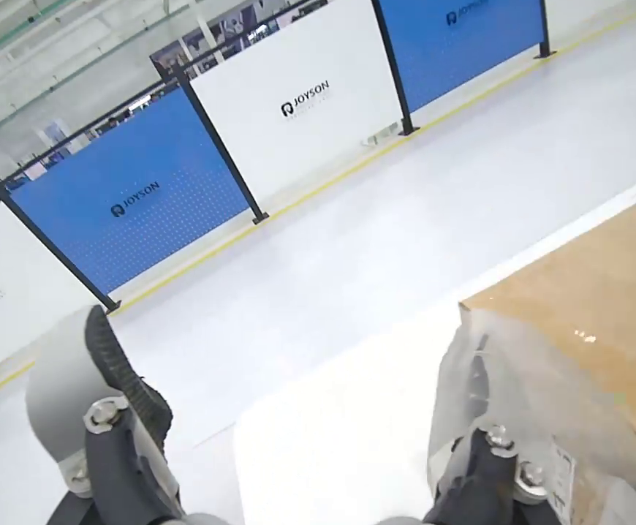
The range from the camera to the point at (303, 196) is 2.92 meters.
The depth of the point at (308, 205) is 2.74 meters.
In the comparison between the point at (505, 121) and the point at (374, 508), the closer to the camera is the point at (374, 508).
